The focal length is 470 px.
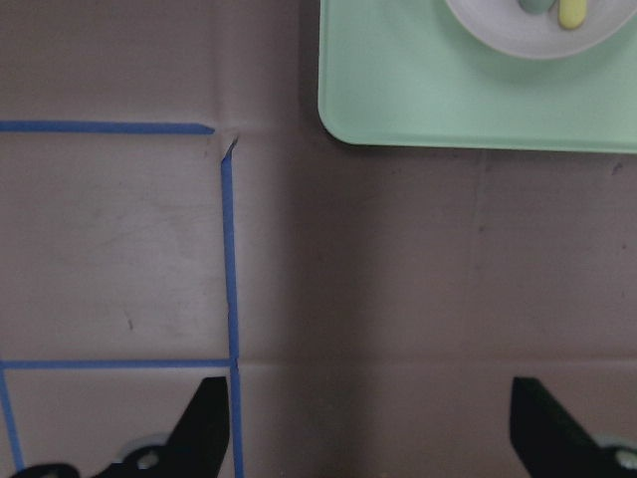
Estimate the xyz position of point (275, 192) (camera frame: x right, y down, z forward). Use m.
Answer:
(-0.048, -0.043, 0.437)

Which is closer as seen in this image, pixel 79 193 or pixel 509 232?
pixel 79 193

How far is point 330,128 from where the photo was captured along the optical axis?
16.37 inches

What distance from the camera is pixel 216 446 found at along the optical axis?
120 mm

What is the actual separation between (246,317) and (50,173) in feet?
0.737

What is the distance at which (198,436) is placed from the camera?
10.6 cm

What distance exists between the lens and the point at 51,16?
1.253 ft

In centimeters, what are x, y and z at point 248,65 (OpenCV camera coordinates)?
(-6.8, -15.0, 40.3)

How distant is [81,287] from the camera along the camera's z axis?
0.454m

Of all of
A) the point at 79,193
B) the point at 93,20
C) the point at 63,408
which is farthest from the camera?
the point at 63,408

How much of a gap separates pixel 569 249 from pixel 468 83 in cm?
20.0

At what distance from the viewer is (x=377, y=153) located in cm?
43.2

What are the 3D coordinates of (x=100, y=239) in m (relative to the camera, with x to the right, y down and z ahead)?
(-0.215, 0.001, 0.441)

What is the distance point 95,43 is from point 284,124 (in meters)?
0.171

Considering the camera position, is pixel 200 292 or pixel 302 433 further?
pixel 302 433

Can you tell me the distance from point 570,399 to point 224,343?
15.40 inches

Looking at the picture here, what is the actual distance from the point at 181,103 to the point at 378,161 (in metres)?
0.184

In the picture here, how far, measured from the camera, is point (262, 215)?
443 millimetres

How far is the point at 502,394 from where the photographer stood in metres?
0.517

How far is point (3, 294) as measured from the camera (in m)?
0.452

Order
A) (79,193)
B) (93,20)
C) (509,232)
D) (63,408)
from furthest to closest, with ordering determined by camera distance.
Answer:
(63,408) → (509,232) → (79,193) → (93,20)

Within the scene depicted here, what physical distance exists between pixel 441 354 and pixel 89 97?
1.384 ft

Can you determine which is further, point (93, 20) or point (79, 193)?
point (79, 193)
